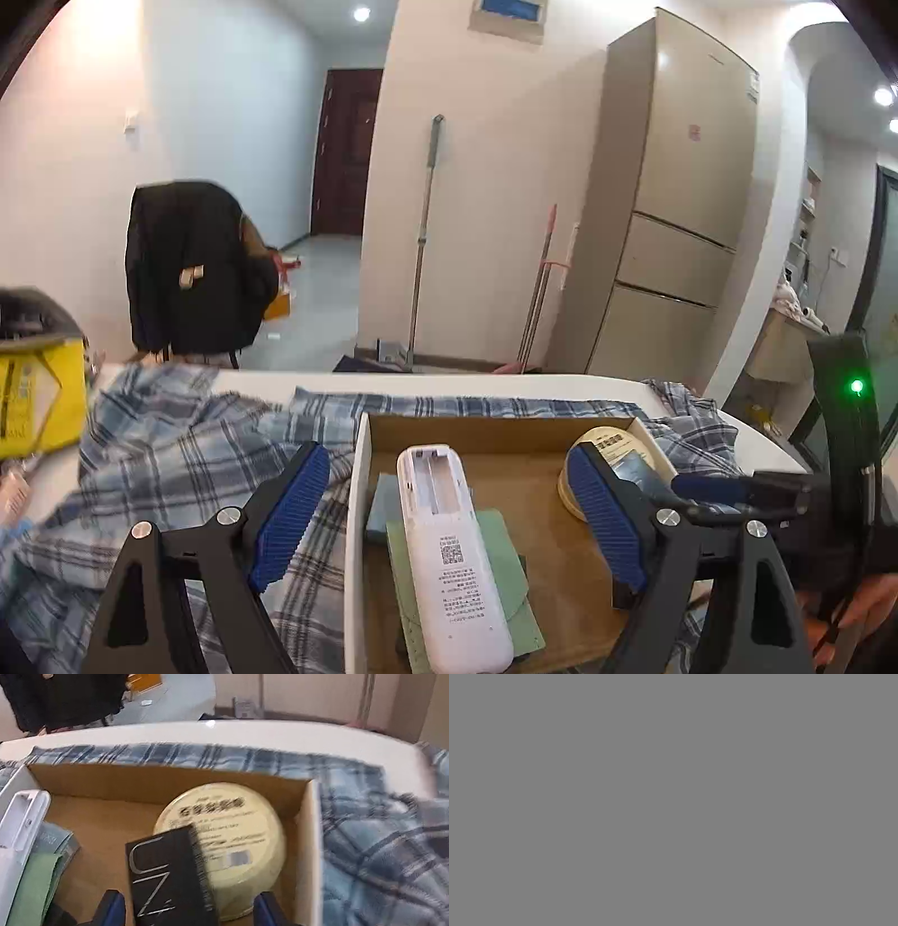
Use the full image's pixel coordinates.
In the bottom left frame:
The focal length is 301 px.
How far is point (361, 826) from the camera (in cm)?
18.2
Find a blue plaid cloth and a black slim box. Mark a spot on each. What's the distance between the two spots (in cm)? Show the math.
Blue plaid cloth: pixel (407, 865), depth ≈ 15.0 cm
Black slim box: pixel (173, 909), depth ≈ 11.6 cm
Gap across the image ≈ 14.5 cm
Depth gap = 15.0 − 11.6 = 3.4 cm
Straight-line distance = √(gap across the image² + depth gap²) = √(14.5² + 3.4²) = 14.9 cm
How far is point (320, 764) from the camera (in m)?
0.241
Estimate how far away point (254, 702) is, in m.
1.459
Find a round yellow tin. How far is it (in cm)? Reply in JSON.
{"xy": [226, 836], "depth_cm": 15.1}
